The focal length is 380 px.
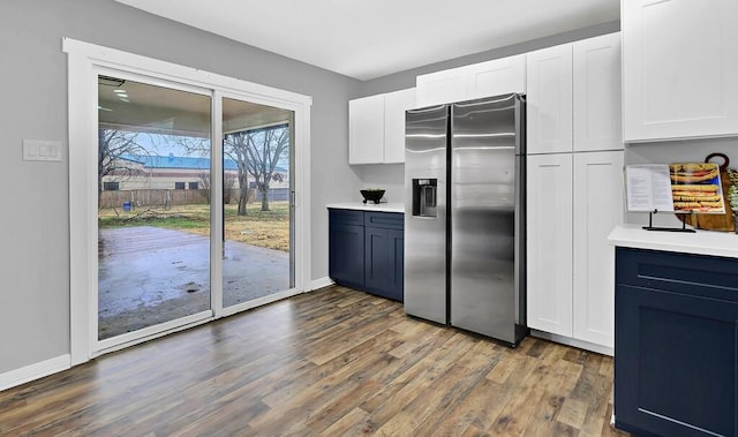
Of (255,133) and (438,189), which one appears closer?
(438,189)

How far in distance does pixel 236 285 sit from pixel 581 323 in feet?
9.92

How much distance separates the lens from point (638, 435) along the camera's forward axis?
1.80 meters

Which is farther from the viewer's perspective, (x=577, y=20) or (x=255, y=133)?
(x=255, y=133)

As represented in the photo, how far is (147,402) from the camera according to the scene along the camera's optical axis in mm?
2084

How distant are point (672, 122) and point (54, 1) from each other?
3739mm

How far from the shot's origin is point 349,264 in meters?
4.27

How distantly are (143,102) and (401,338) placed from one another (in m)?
2.74

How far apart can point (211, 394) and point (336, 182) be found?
281cm

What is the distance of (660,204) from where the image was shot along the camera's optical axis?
215cm

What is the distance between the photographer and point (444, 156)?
3.09 m

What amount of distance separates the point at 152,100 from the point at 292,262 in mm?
2024

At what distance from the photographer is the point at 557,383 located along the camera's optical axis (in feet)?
7.50

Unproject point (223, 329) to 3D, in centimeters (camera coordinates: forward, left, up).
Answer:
(316, 122, -92)

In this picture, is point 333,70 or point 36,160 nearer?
point 36,160

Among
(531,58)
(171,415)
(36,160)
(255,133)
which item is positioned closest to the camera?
(171,415)

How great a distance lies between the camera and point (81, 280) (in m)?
2.57

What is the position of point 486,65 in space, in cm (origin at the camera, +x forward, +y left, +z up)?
(308, -95, 125)

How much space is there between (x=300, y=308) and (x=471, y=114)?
233 cm

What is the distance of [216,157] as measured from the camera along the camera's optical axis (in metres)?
3.36

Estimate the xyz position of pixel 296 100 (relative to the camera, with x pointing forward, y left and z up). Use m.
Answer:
(3.99, 0.76, 1.24)

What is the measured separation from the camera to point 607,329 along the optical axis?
2.58 meters

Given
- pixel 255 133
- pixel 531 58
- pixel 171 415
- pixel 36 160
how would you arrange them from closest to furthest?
pixel 171 415 < pixel 36 160 < pixel 531 58 < pixel 255 133
